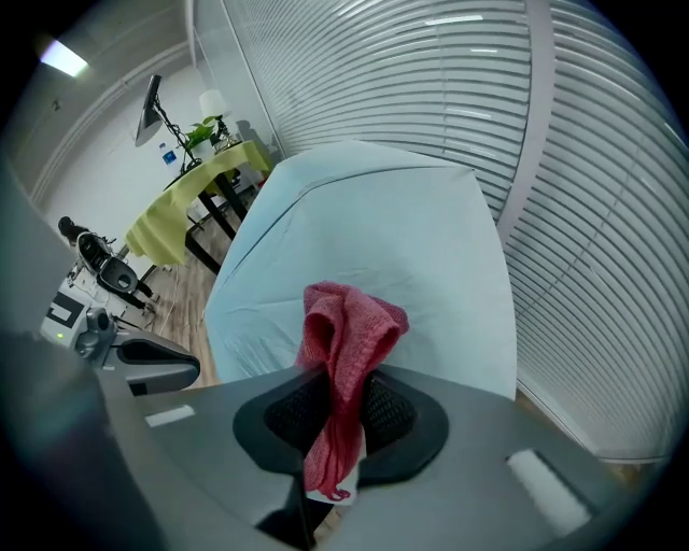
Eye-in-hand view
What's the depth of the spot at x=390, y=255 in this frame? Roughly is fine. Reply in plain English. About 6 in.
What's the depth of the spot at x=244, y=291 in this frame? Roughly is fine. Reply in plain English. About 8 in.
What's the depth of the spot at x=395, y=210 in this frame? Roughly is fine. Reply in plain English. About 6 in.
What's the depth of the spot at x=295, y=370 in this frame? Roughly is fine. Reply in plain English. About 3 in.
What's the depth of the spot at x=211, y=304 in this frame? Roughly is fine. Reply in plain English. About 12 in.
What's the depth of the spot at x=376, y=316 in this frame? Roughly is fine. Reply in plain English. About 3 in.
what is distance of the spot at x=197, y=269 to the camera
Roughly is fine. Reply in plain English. That's 57 in.
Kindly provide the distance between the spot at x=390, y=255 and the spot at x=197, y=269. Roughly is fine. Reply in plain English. approx 83 in
